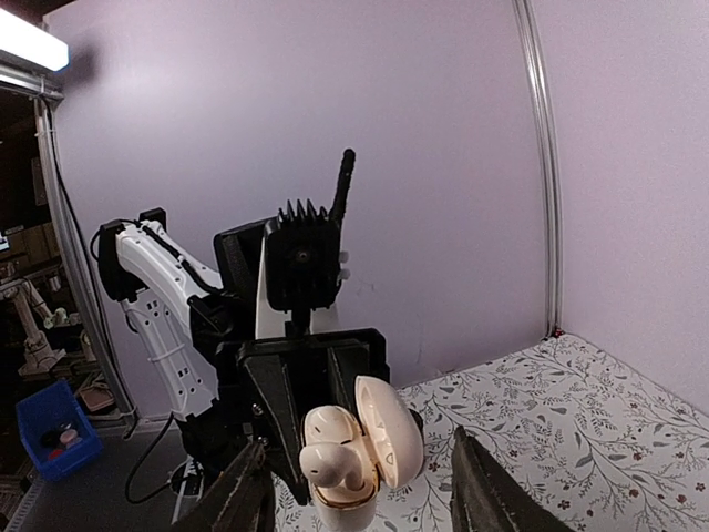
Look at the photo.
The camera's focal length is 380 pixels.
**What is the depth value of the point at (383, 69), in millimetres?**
The point at (383, 69) sits about 658 mm away.

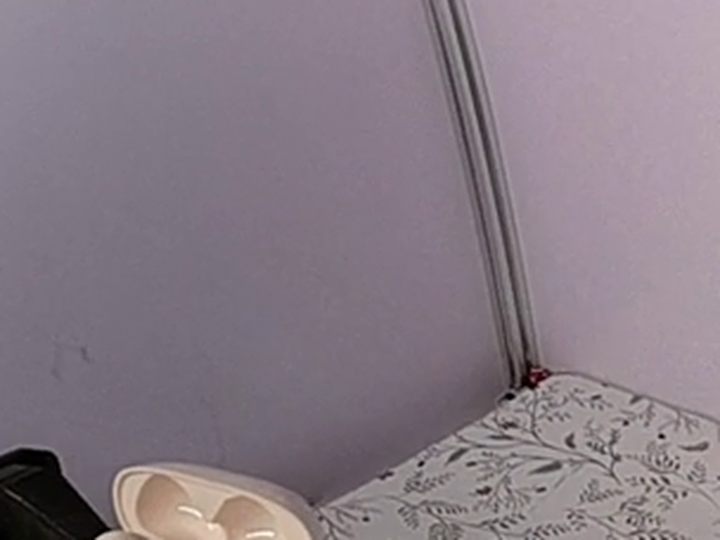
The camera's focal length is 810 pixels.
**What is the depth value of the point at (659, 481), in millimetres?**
The point at (659, 481) sits about 635 mm away.

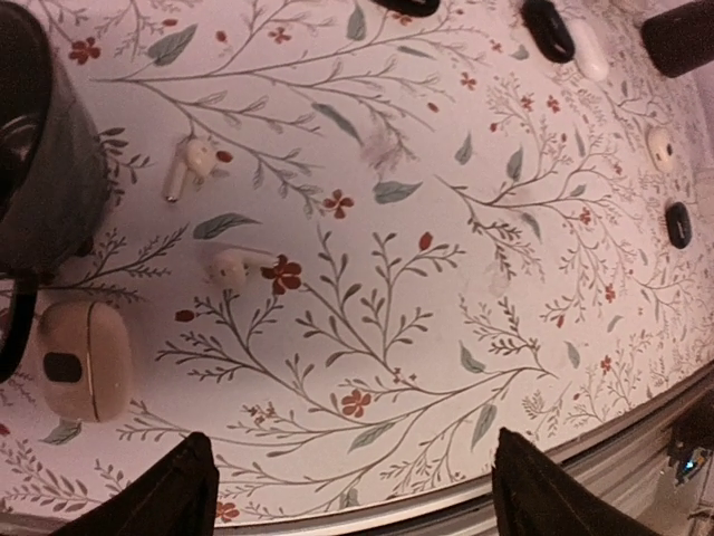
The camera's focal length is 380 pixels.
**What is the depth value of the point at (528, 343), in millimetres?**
The point at (528, 343) sits about 238 mm away.

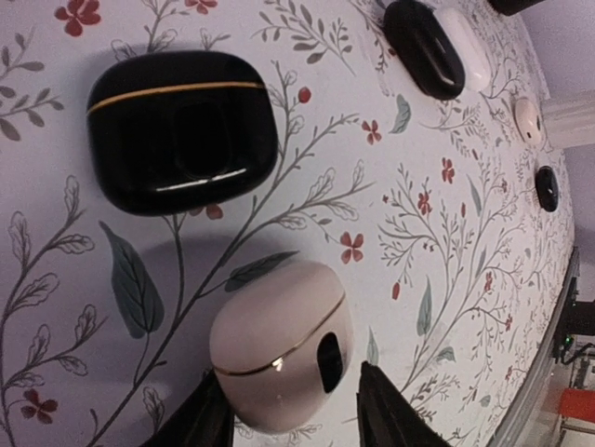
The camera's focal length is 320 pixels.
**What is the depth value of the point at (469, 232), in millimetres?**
The point at (469, 232) sits about 187 mm away.

